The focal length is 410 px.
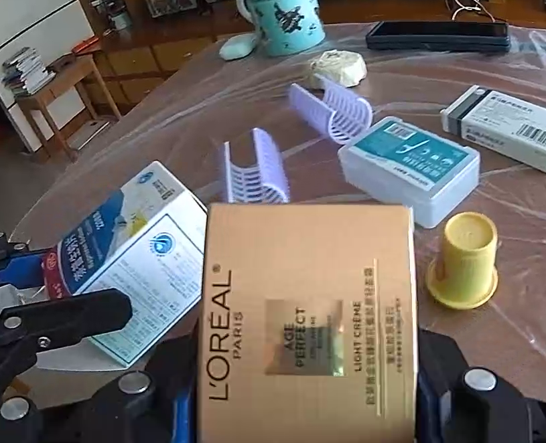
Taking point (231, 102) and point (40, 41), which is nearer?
point (231, 102)

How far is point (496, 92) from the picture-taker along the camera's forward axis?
275mm

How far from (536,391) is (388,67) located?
32.7 cm

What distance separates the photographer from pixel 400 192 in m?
0.237

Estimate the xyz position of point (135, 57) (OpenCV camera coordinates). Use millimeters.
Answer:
(-788, -911, 2100)

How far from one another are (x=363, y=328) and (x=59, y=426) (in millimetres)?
67

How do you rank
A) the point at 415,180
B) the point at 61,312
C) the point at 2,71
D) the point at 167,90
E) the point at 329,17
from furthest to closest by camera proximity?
the point at 2,71 > the point at 329,17 > the point at 167,90 > the point at 415,180 > the point at 61,312

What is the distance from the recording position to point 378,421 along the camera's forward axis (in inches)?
2.84

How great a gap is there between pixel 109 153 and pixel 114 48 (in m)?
2.109

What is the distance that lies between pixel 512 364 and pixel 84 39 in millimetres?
3062

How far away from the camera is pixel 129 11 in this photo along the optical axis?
7.322ft

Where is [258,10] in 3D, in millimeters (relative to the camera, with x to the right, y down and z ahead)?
(-20, -245, 436)

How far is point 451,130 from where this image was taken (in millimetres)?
281

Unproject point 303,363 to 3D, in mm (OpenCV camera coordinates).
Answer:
(6, 28, 77)

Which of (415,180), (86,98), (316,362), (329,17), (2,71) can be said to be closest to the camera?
(316,362)

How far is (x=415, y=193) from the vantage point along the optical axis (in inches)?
8.84

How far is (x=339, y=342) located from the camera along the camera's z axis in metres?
0.077

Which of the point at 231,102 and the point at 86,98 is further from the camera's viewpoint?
the point at 86,98

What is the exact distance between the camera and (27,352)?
0.411 feet

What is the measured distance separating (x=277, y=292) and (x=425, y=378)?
0.119ft

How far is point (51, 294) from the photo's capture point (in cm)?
15.7

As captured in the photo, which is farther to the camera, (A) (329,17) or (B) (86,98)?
(B) (86,98)

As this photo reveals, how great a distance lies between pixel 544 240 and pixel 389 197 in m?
0.099
